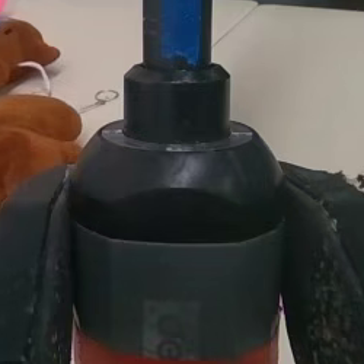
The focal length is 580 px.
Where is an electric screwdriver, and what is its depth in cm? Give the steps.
Pixel: (176, 273)
Opposite edges: (72, 221), (281, 221)
Span in the image = 281 - 72 = 209 px
Actual span: about 3.1 cm
Depth = focal length * actual span / span in the image = 580 * 3.1 / 209 = 8.6 cm
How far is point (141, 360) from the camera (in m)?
0.085
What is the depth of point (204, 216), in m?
0.078
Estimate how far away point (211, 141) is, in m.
0.085
